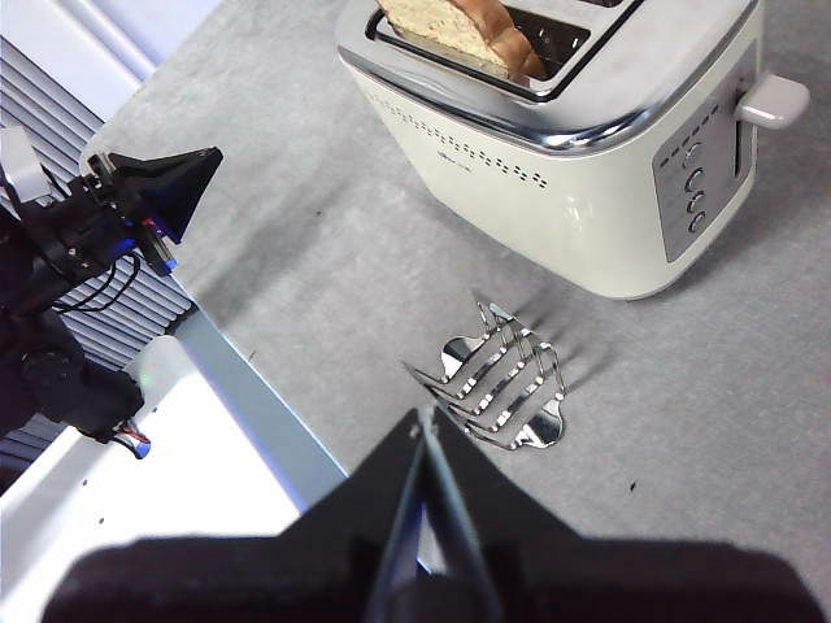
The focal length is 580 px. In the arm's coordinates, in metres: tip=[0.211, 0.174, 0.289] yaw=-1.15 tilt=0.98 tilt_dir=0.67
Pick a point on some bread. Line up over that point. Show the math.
Bread: at (455, 27)
Going straight down, the gripper lands at: (590, 599)
Offset right in the image ≈ -0.010 m
Offset up in the image ≈ 0.260 m
Image right, in the arm's axes = (cos(yaw), sin(yaw)) = (cos(-1.15), sin(-1.15)) = (0.408, -0.913)
Image up, in the arm's axes = (-sin(yaw), cos(yaw)) = (0.913, 0.408)
Move = offset right × image right + offset up × image up = -0.010 × (0.408, -0.913) + 0.260 × (0.913, 0.408) = (0.233, 0.115) m
Target = tip + move = (0.211, 0.174) + (0.233, 0.115) = (0.444, 0.289) m
Length of the move = √(0.233² + 0.115²) = 0.260 m
Lined up already (within 0.02 m)? 0.260 ≥ 0.02, so no
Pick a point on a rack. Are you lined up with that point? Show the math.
Rack: at (500, 383)
Going straight down, the gripper lands at: (590, 599)
Offset right in the image ≈ -0.043 m
Offset up in the image ≈ 0.142 m
Image right, in the arm's axes = (cos(yaw), sin(yaw)) = (cos(-1.15), sin(-1.15)) = (0.408, -0.913)
Image up, in the arm's axes = (-sin(yaw), cos(yaw)) = (0.913, 0.408)
Move = offset right × image right + offset up × image up = -0.043 × (0.408, -0.913) + 0.142 × (0.913, 0.408) = (0.112, 0.097) m
Target = tip + move = (0.211, 0.174) + (0.112, 0.097) = (0.323, 0.271) m
Length of the move = √(0.112² + 0.097²) = 0.148 m
Lined up (within 0.02 m)? 0.148 ≥ 0.02, so no
